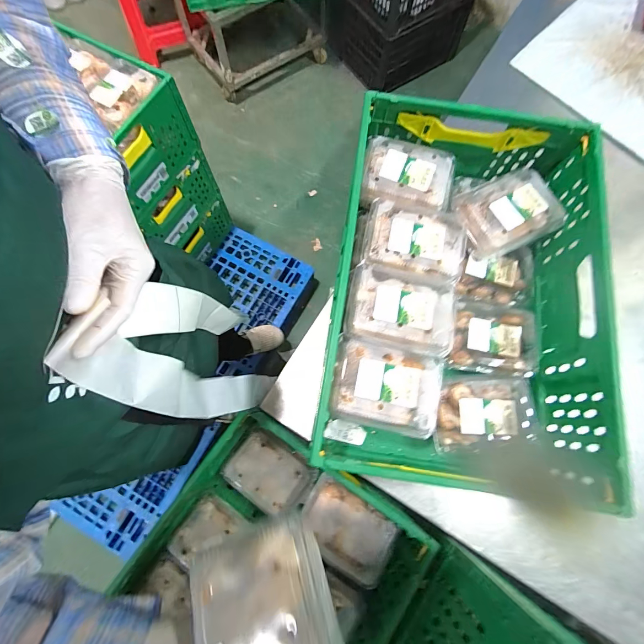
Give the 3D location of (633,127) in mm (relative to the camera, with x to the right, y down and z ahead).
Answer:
(822, -512, 874)

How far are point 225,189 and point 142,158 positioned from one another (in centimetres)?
82.1

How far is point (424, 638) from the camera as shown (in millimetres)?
469

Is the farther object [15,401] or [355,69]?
[355,69]

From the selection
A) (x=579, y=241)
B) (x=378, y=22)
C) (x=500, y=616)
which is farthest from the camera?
(x=378, y=22)

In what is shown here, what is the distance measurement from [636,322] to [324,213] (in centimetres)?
125.9

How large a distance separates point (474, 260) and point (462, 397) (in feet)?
0.857

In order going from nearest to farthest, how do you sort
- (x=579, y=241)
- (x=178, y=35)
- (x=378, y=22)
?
(x=579, y=241)
(x=378, y=22)
(x=178, y=35)

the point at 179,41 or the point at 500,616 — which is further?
the point at 179,41

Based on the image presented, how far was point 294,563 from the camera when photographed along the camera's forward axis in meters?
0.313

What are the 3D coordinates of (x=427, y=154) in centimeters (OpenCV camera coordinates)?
(19.3, -30.6, 60.7)

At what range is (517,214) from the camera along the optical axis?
1.906 ft

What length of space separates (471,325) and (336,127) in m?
1.580

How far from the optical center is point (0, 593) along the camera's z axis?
30.5 centimetres

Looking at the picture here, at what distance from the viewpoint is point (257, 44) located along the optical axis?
203.5 cm

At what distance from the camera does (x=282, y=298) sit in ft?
4.487

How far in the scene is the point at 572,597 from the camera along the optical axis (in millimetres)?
553

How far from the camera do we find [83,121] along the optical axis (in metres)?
0.259

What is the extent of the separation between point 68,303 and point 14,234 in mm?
65

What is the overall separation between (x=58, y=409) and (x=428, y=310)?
468mm

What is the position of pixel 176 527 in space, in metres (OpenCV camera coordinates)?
(-0.294, 0.417, 0.671)

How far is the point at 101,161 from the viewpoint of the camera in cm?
26.2

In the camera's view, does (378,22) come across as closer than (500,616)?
No
